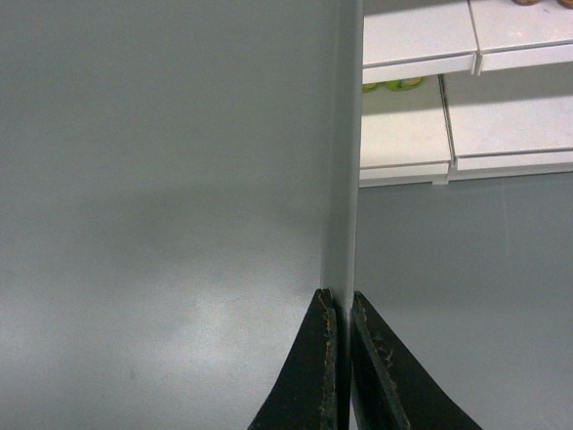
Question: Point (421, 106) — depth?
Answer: 0.890m

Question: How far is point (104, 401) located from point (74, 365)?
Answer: 0.014m

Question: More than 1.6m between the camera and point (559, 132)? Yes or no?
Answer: No

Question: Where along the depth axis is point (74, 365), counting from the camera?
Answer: 0.117m

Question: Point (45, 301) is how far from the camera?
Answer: 0.124m

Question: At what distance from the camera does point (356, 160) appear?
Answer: 0.100m

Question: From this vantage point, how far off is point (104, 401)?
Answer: 0.114m

